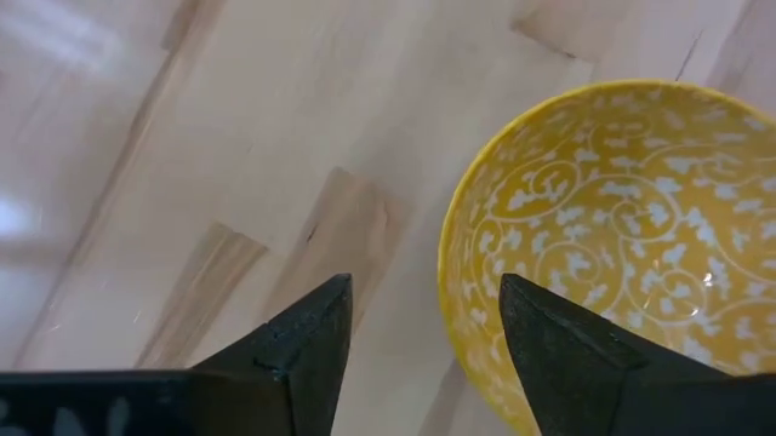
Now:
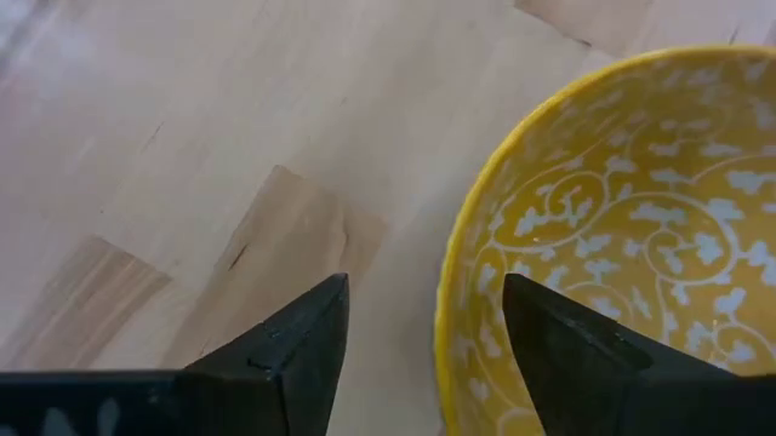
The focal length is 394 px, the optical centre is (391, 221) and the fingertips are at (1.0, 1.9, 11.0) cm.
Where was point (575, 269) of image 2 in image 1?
[555, 233]
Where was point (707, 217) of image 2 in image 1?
[656, 191]
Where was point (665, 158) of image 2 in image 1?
[618, 148]
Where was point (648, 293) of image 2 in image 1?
[612, 249]
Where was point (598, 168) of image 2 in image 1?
[569, 158]
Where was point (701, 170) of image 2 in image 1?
[646, 156]
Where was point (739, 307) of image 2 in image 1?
[680, 257]
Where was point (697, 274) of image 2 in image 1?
[651, 234]
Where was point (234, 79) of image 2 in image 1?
[302, 102]
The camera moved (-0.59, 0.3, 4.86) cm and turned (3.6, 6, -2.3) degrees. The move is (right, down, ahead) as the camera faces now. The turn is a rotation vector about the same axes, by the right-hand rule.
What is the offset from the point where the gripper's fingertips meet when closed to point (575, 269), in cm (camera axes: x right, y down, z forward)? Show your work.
In image 1: (555, 233)
Lens distortion: small
Corrected for the turn = (555, 233) rotated by (-3.6, -6, 2.3) degrees = (508, 263)
Disparity in x = 508 - 575 = -67 px
Pixels from centre = 508 - 391 = 117 px
Depth = (focal length * move right - pixels from centre * move ahead) / disparity = (394 * (-0.59) - 117 * 4.86) / (-67) = (-232.46 - 568.62) / (-67) = -801.08 / (-67) = 12.0 cm
Right of the camera = (x - centre x) * depth / focal length = (575 - 391) * 12.0 / 394 = 5.6 cm
Down from the camera = (y - centre y) * depth / focal length = (269 - 221) * 12.0 / 394 = 1.5 cm
Offset = (right, down, depth) - fingertips = (5.6, 1.5, 12.0) - (1.0, 1.9, 11.0) = (4.6, -0.4, 1.0) cm
Between the fingers? maybe
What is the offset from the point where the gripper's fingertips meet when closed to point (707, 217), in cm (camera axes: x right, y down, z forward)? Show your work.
In image 1: (656, 191)
Lens distortion: small
Corrected for the turn = (656, 191) rotated by (-3.6, -6, 2.3) degrees = (600, 226)
Disparity in x = 600 - 707 = -107 px
Pixels from centre = 600 - 391 = 209 px
Depth = (focal length * move right - pixels from centre * move ahead) / disparity = (394 * (-0.59) - 209 * 4.86) / (-107) = (-232.46 - 1015.74) / (-107) = -1248.2 / (-107) = 11.7 cm
Right of the camera = (x - centre x) * depth / focal length = (707 - 391) * 11.7 / 394 = 9.4 cm
Down from the camera = (y - centre y) * depth / focal length = (217 - 221) * 11.7 / 394 = -0.1 cm
Offset = (right, down, depth) - fingertips = (9.4, -0.1, 11.7) - (1.0, 1.9, 11.0) = (8.4, -2.0, 0.7) cm
Between the fingers? no
